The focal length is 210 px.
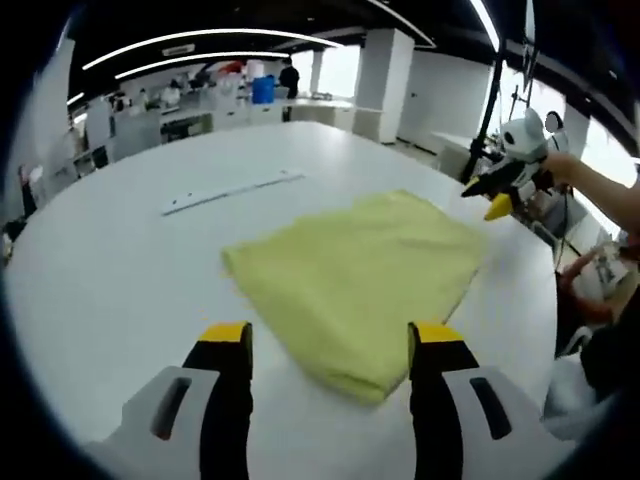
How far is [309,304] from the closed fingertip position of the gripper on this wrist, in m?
0.067

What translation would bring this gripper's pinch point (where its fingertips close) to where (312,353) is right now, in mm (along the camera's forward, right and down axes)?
(28, -11, 45)

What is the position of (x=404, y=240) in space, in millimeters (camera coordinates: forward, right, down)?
(282, 105, 7)

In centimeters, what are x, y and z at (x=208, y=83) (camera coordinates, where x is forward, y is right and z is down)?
(392.2, -323.8, -408.2)

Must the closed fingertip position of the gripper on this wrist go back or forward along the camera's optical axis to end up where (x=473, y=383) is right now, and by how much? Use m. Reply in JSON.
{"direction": "back", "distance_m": 0.076}

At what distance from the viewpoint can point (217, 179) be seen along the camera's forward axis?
377 millimetres

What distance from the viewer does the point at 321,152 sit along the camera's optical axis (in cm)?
56.6

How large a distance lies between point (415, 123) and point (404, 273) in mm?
4989

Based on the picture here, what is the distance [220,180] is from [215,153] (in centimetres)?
20.9

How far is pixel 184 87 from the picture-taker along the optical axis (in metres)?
3.562

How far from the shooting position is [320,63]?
4.559m

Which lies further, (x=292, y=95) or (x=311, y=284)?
(x=292, y=95)

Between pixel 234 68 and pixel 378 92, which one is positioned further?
pixel 234 68

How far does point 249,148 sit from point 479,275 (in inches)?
24.44

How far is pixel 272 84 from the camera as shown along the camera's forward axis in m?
2.000

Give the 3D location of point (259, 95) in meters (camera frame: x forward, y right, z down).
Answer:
(1.995, -0.810, -1.632)

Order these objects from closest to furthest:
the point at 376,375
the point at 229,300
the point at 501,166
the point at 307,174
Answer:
the point at 376,375, the point at 229,300, the point at 501,166, the point at 307,174

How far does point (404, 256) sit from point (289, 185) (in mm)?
240

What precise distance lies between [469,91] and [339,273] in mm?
4932

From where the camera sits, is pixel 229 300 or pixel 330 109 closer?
pixel 229 300

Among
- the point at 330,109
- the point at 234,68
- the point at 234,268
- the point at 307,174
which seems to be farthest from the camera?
the point at 234,68

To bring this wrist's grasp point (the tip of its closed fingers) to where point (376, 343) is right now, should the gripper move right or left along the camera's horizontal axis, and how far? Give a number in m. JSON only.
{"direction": "right", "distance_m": 0.044}

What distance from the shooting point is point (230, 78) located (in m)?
4.200

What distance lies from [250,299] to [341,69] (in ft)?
19.802

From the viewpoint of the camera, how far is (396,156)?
0.647 metres

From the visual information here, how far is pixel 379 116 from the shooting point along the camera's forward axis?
3.556 m

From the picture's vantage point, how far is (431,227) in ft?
1.038
